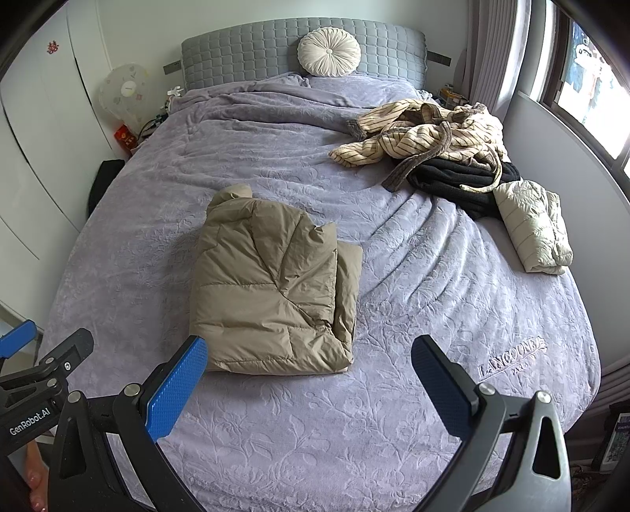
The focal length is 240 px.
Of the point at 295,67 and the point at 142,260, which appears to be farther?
the point at 295,67

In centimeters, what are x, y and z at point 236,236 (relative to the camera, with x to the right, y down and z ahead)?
(-12.2, -5.1, 38.5)

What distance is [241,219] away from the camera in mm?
402

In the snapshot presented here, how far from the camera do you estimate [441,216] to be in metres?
0.540

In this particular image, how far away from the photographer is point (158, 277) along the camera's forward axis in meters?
0.499

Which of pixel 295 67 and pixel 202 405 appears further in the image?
pixel 295 67

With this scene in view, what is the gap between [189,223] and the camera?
23.33 inches

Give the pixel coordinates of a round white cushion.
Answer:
[329,51]

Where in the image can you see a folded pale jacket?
[532,225]

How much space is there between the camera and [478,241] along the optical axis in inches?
19.95

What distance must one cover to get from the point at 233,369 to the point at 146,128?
2.061 m

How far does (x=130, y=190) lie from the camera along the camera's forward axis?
71.1 centimetres

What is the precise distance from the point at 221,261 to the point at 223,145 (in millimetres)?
694

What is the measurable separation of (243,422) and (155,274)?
0.402 meters

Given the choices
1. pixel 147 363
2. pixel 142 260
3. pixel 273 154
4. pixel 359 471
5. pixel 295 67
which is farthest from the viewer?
pixel 295 67

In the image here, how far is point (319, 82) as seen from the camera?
3.543 ft

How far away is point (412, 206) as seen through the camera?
577 mm

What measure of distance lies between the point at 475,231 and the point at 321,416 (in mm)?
571

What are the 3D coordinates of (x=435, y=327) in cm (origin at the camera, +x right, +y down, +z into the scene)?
(24.2, 11.5, 40.9)
